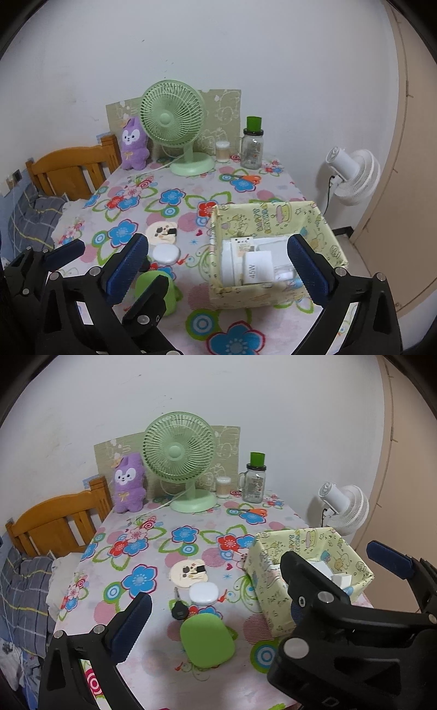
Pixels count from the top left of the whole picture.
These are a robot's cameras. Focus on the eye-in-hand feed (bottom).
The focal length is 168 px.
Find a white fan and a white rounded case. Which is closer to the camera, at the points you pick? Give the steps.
White fan: pixel (344, 508), depth: about 64.3 cm
White rounded case: pixel (204, 593), depth: about 28.6 cm
Compare the depths: 28.6 < 64.3
Closer: white rounded case
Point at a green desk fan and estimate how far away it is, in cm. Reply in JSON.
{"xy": [179, 464], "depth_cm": 40.6}
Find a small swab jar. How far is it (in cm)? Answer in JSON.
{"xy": [223, 487], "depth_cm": 61.6}
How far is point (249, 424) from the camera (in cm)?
53.9
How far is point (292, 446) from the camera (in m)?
0.622
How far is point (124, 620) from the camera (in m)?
0.075
